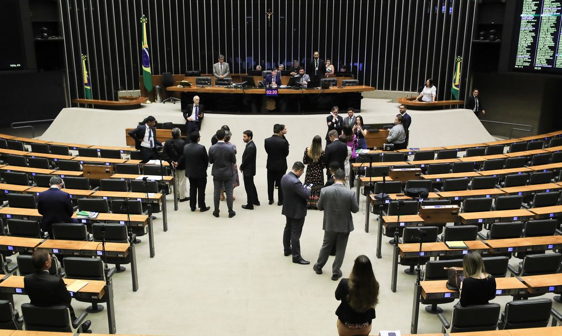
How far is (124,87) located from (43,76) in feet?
8.89

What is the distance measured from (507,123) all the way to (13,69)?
48.5ft

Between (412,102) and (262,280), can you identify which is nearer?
(262,280)

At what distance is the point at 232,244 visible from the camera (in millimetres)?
7512

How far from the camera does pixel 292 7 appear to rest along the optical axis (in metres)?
18.2

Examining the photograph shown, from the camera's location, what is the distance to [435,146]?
1386 centimetres

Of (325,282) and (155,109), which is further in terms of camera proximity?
(155,109)

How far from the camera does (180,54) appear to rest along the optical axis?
18.2 meters

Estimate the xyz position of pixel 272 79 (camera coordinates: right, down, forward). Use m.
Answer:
(-0.25, -2.58, 14.29)

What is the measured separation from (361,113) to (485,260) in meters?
9.29

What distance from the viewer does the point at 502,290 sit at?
16.3 ft

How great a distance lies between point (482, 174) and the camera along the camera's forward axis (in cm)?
904

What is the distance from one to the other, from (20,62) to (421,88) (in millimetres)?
12747

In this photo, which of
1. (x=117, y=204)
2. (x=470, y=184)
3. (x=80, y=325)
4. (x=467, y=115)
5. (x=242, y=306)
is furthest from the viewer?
(x=467, y=115)

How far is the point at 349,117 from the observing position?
1096 cm

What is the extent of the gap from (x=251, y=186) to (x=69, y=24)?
1055 cm

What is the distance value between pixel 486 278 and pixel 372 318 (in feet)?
3.90

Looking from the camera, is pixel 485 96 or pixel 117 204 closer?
pixel 117 204

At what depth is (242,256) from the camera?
708 centimetres

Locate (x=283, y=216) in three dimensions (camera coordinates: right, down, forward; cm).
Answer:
(5, 87, 872)

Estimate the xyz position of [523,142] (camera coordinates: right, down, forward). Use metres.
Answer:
(5.67, -0.59, 11.41)

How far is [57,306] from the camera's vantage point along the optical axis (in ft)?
14.4

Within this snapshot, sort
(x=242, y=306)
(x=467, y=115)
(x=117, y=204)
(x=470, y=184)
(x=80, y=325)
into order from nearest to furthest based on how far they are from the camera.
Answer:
1. (x=80, y=325)
2. (x=242, y=306)
3. (x=117, y=204)
4. (x=470, y=184)
5. (x=467, y=115)
